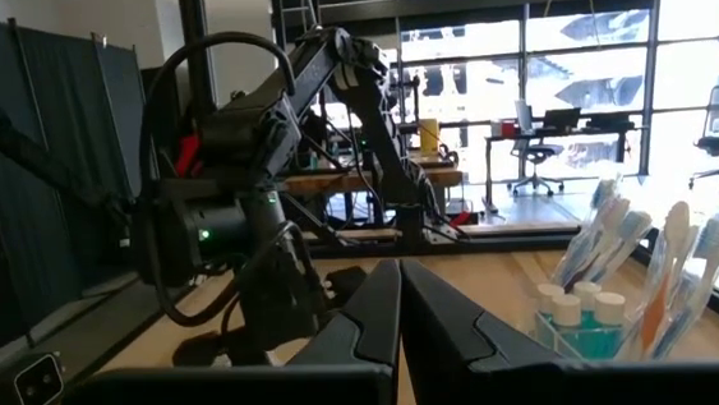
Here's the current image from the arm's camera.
(1) Tell me if the spot at [597, 14] is farther away than the spot at [571, 249].
Solution: yes
(2) What's the camera's distance to the spot at [663, 170]?
Solution: about 3.80 m
(3) Quick check: how far is the spot at [597, 14] from the spot at [612, 12]?
Solution: about 0.14 m
(4) Please compare the spot at [612, 12] and the spot at [97, 100] and say which is nearer to the camera.
Solution: the spot at [97, 100]
(5) What's the z-distance of the spot at [86, 109] from the camera?
Solution: about 2.90 m
(6) In this picture, how far from the camera is the spot at [469, 331]?
Solution: about 0.07 m
